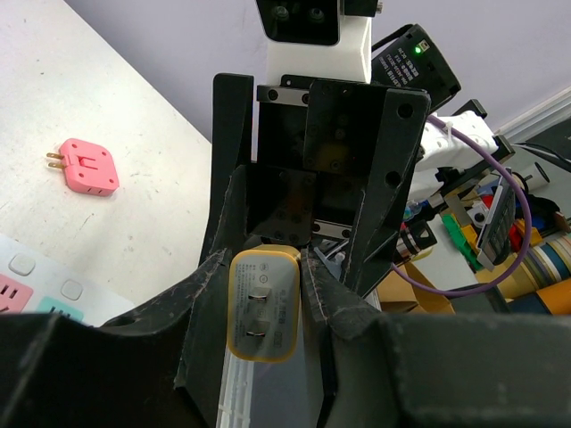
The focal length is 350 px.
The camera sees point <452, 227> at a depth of 2.813 m.
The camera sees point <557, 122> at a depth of 0.706 m.
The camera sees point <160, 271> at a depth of 0.420 m.
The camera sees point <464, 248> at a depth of 2.727 m.
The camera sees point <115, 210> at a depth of 0.413 m.
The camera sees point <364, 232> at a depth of 0.163 m.
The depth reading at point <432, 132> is 0.388 m.
